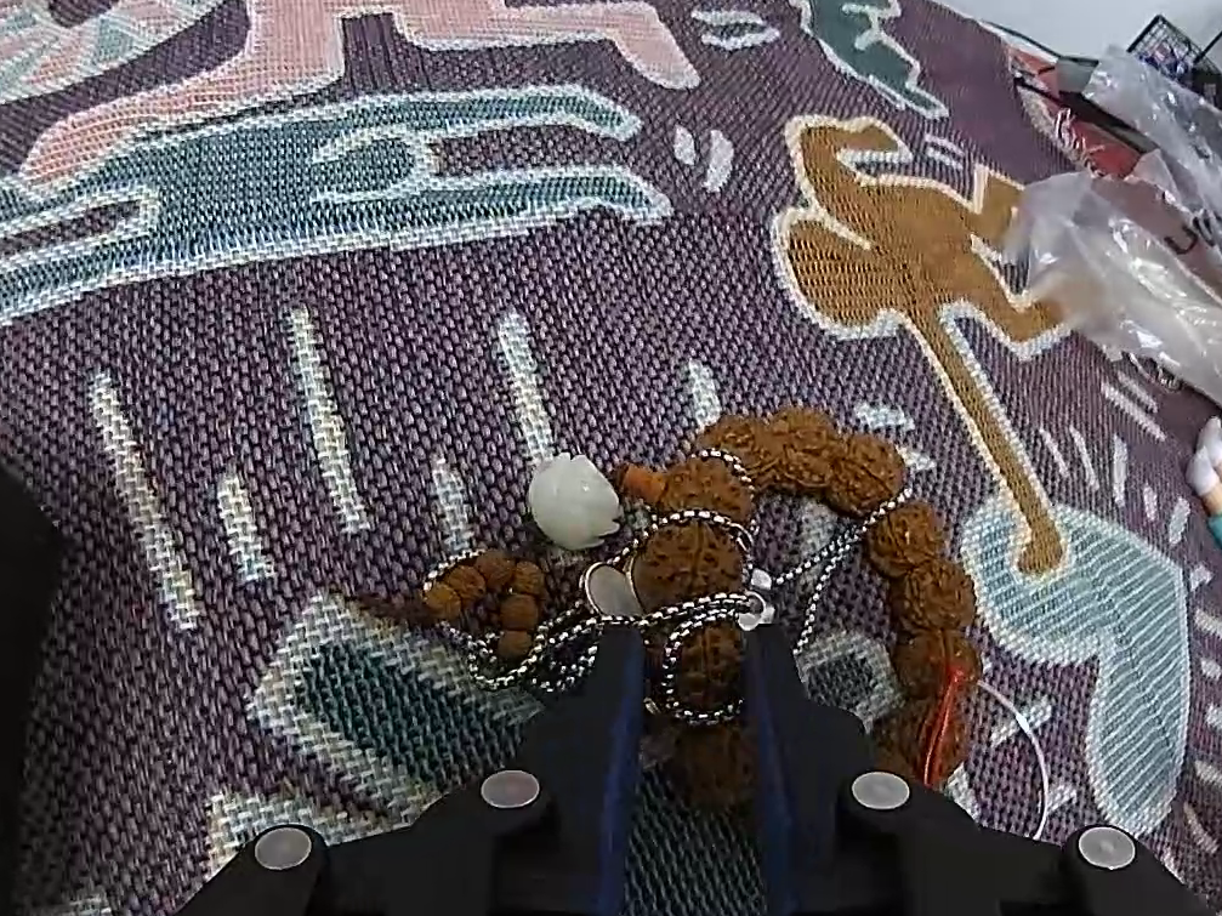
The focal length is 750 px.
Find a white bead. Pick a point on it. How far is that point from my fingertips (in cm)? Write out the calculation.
Where the fingertips would meet: pixel (687, 648), depth ≈ 13.1 cm
White bead: pixel (570, 499), depth ≈ 13.9 cm
Ahead = object depth - fingertip depth = 13.9 - 13.1 = 0.8 cm
Right of the fingertips ≈ -2.2 cm
Down from the fingertips ≈ -2.6 cm
Distance = √(ahead² + right² + down²) = √(0.8² + (-2.2)² + (-2.6)²) = 3.5 cm
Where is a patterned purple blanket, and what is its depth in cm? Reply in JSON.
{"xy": [288, 203], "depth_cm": 16.0}
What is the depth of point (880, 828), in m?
0.073
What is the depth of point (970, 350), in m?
0.235
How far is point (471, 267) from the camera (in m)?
0.174
